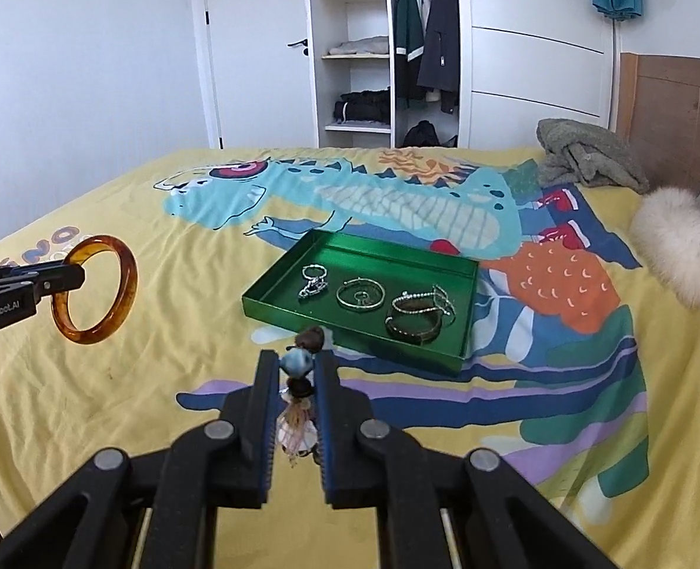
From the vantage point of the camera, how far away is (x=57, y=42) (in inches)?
42.97

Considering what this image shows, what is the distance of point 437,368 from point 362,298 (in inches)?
6.51

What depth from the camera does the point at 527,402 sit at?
35.3cm

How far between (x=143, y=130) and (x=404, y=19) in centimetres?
171.2

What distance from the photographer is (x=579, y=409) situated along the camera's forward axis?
330 millimetres

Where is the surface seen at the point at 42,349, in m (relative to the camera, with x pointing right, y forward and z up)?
(-0.446, 0.384, -0.107)

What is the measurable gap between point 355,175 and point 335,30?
1246 mm

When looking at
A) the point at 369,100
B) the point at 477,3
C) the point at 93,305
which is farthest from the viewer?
the point at 369,100

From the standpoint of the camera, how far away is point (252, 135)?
2.403 metres

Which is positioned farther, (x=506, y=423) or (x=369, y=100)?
(x=369, y=100)

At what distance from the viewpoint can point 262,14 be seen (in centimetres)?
184.9

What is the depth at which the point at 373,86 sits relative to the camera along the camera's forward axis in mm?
1925

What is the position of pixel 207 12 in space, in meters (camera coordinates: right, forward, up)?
(-0.950, 1.903, 1.967)

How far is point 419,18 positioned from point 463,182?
101.8 cm

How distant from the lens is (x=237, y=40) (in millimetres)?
2000

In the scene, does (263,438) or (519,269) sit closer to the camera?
(263,438)

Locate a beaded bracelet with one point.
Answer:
(298, 362)

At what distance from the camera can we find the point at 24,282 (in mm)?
139
